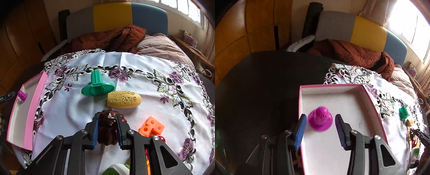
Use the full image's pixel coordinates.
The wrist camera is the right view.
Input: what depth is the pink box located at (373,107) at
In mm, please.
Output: 187
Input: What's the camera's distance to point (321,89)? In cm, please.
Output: 22.2
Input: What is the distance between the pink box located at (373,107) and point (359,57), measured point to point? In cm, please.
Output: 49.6
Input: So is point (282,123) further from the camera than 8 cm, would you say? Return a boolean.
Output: true
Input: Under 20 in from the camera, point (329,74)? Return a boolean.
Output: true
